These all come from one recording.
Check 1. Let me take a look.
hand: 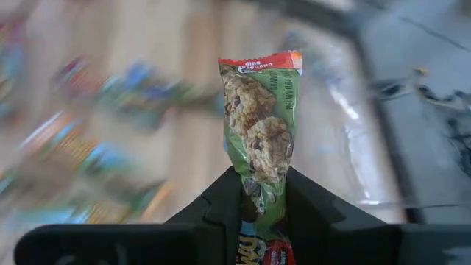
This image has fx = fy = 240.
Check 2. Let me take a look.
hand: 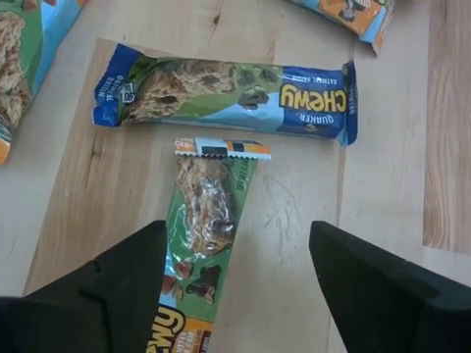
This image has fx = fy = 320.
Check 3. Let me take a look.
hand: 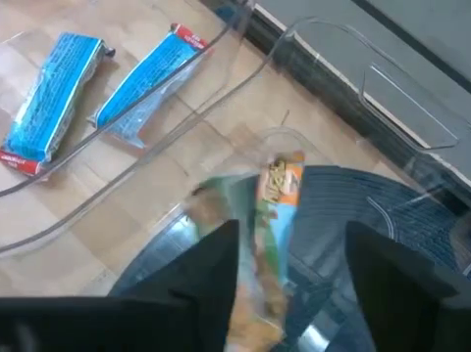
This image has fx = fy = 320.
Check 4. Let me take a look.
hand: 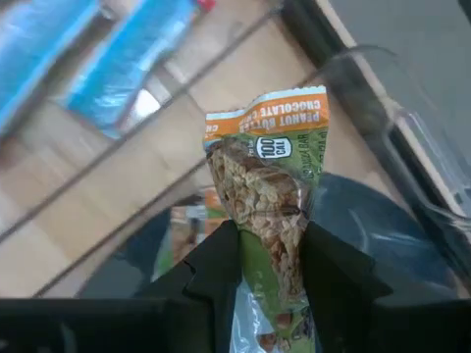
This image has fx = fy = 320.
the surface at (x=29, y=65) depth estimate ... 17.7 centimeters
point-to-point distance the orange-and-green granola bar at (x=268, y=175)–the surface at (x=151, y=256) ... 14.9 centimeters
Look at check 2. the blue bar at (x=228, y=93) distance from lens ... 14.3 centimeters
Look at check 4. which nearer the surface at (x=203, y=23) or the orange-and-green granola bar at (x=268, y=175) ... the orange-and-green granola bar at (x=268, y=175)
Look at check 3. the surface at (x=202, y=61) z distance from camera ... 28.8 centimeters
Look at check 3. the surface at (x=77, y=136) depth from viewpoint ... 25.4 centimeters
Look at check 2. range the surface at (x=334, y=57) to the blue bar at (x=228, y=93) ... 7.3 centimeters
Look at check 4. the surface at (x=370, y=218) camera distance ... 26.7 centimeters
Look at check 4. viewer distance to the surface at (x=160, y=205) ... 22.2 centimeters
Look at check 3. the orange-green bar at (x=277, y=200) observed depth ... 23.5 centimeters
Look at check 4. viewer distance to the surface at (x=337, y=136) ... 26.2 centimeters
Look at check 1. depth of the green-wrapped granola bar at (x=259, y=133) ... 9.5 centimeters
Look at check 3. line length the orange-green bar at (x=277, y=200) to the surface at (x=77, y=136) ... 16.0 centimeters
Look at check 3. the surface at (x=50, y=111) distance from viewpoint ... 23.4 centimeters
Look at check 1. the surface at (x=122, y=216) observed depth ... 23.2 centimeters
